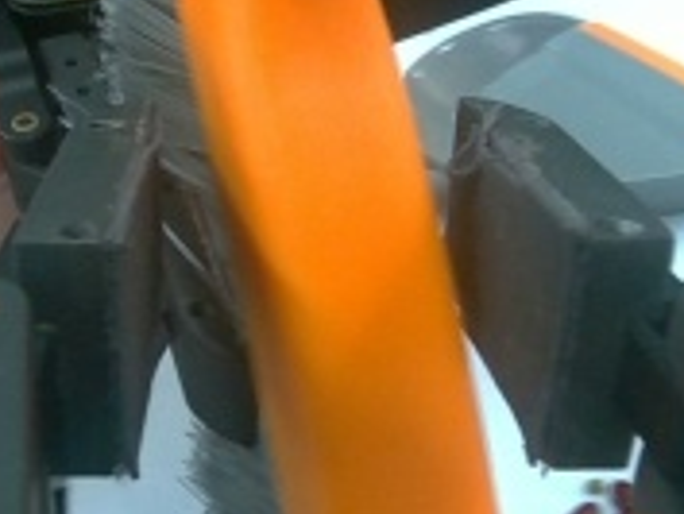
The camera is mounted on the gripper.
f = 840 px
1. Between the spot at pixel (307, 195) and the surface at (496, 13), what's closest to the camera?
In the comparison between the spot at pixel (307, 195) and the surface at (496, 13), the closer to the camera is the spot at pixel (307, 195).
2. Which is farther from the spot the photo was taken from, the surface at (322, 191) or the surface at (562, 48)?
Between the surface at (322, 191) and the surface at (562, 48), the object deeper in the scene is the surface at (562, 48).
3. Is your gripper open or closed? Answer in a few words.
It is open.
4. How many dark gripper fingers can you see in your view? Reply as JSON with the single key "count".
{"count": 2}
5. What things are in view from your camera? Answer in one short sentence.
I can see two dark gripper fingers, a long orange object, greyish bristles, and a grey object with an orange edge on a white surface.
